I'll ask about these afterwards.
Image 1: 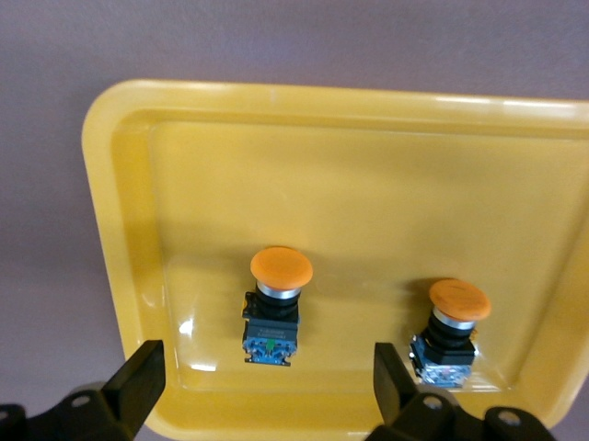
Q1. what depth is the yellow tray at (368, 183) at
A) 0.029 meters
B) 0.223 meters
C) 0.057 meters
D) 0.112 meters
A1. B

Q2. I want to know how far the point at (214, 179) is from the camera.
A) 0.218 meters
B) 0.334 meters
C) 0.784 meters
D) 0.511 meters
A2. A

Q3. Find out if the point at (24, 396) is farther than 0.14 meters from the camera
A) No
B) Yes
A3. B

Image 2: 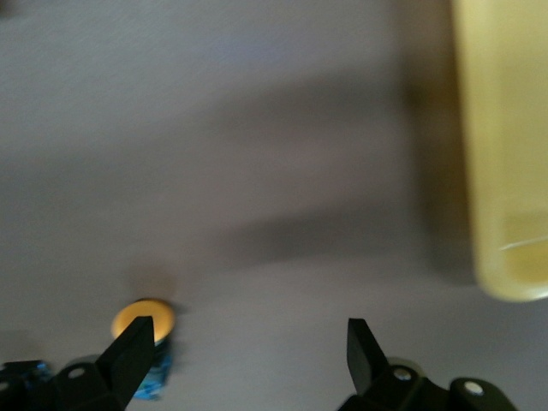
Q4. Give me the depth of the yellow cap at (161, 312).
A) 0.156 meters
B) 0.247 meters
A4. B

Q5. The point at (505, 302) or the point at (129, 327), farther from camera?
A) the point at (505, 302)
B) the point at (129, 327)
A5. A

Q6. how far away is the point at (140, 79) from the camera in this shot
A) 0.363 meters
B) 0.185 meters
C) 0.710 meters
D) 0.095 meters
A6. B

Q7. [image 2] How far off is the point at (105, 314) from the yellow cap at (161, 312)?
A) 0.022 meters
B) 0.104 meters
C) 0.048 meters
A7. C

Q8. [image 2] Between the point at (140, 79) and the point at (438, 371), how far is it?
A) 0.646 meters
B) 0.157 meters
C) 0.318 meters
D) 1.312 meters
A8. C

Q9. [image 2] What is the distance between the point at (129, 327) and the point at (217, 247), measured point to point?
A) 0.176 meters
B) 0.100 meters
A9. B

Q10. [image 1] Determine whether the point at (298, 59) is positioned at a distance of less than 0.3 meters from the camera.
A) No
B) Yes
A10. B

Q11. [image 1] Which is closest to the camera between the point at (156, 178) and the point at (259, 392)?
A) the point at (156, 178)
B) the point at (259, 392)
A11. A

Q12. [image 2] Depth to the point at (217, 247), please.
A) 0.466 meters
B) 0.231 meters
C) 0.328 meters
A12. B

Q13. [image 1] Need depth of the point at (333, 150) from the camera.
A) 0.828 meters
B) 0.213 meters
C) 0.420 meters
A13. B

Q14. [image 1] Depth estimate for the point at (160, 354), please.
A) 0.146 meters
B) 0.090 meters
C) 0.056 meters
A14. A

